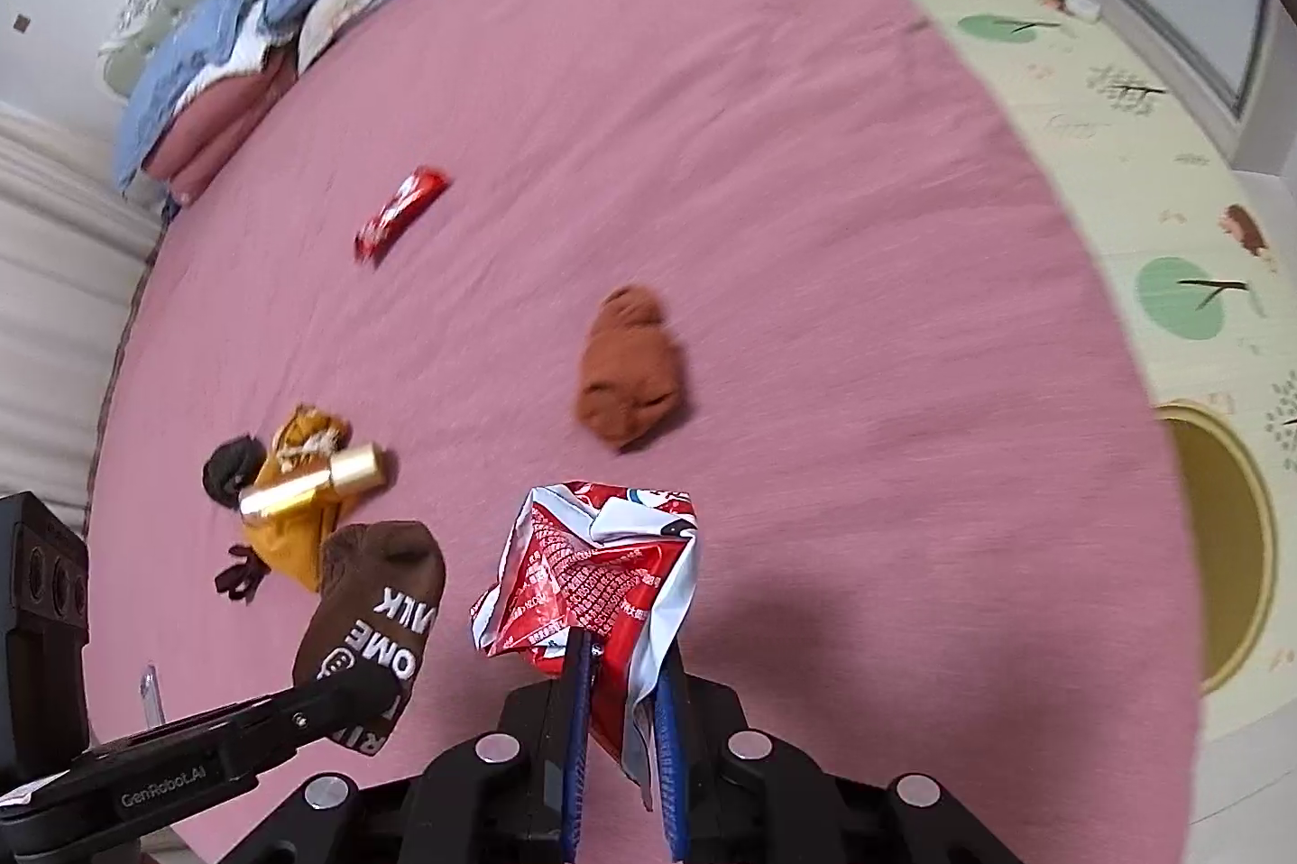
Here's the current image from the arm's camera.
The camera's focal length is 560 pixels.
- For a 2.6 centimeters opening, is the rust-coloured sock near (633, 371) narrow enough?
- no
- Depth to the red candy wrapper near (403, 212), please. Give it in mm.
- about 416 millimeters
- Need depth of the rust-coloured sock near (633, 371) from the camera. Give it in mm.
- about 256 millimeters
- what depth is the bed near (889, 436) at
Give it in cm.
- about 22.7 centimeters
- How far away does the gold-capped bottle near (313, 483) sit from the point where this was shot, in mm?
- about 355 millimeters
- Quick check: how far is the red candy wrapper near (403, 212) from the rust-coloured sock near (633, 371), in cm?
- about 31.9 centimeters
